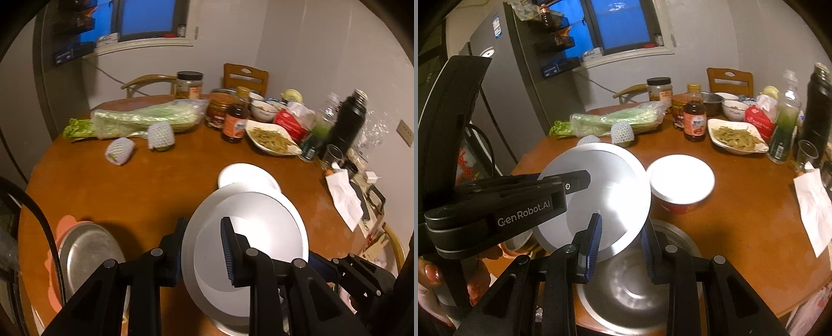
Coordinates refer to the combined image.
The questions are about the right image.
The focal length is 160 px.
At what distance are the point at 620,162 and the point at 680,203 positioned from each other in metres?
0.107

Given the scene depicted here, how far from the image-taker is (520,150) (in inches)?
42.74

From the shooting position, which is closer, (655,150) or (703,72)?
(655,150)

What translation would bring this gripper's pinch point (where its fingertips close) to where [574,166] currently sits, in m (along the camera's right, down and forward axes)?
(-0.049, -0.046, 0.026)

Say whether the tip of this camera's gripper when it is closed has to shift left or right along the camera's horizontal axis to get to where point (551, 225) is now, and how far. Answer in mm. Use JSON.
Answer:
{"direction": "left", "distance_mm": 67}

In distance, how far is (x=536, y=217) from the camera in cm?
6.9

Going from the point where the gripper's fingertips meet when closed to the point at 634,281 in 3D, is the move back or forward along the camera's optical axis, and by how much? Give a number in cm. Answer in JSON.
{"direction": "forward", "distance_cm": 5.0}

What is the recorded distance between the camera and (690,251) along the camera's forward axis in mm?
154

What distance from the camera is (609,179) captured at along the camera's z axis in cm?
16.4

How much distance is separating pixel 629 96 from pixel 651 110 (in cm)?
105.6

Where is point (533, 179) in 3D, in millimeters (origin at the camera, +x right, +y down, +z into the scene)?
(-86, 2, 137)

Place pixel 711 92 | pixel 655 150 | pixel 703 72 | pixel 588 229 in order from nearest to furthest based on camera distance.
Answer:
pixel 588 229 → pixel 655 150 → pixel 711 92 → pixel 703 72

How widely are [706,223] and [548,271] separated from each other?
9.15 inches

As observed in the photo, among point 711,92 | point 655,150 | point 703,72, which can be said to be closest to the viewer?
point 655,150

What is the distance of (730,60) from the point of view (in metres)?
0.866

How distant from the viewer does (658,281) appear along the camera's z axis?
6.5cm

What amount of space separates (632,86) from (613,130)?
3.448ft

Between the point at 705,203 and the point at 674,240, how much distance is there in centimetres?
10.8

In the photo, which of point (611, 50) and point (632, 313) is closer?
point (632, 313)

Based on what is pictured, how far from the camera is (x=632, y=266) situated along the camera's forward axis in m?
0.196

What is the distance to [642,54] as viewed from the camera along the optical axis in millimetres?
1040

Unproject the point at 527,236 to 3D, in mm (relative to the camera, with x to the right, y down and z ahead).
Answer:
(-175, 110, 241)

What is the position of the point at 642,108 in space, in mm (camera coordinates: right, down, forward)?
(57, -195, 421)

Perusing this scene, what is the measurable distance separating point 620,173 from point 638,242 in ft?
0.394

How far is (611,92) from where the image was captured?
51.94 inches

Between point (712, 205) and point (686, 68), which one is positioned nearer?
point (712, 205)

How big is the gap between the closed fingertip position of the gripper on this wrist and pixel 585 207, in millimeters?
53
